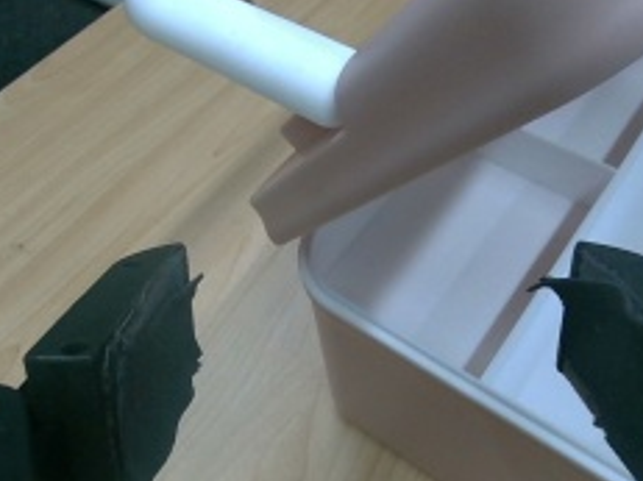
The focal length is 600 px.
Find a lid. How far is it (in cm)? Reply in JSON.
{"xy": [505, 40], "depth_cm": 8.9}
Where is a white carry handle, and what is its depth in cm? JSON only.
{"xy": [263, 51], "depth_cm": 13.1}
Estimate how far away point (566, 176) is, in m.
0.244
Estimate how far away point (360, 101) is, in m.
0.120
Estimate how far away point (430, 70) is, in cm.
10.3
